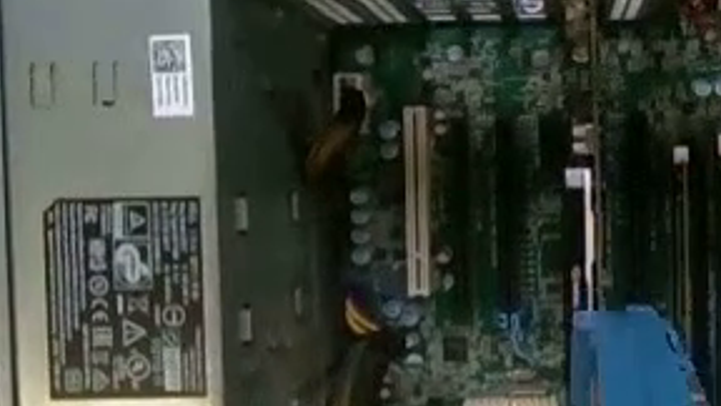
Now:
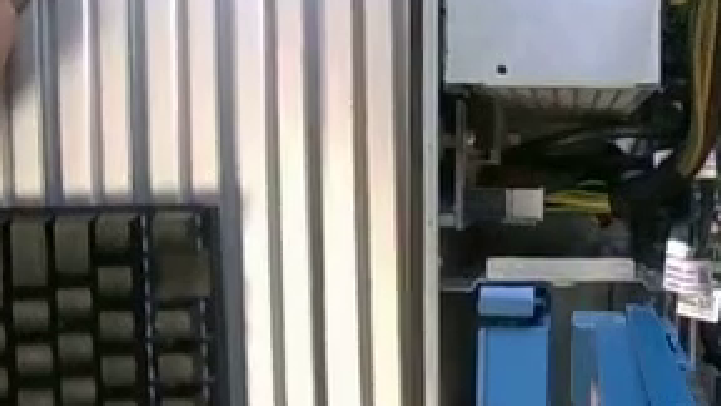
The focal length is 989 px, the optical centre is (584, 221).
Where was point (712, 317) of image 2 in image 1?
out of view
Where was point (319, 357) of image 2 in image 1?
out of view
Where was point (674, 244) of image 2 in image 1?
out of view
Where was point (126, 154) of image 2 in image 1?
out of view
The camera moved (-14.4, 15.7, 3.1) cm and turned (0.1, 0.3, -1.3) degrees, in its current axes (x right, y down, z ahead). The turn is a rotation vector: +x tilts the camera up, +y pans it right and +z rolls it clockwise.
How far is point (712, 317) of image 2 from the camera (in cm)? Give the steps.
Same point in image 1: out of view, so can't triangulate
Estimated depth ≈ 38.1 cm
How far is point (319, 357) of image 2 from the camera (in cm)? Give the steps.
Same point in image 1: out of view, so can't triangulate
Estimated depth ≈ 46.1 cm
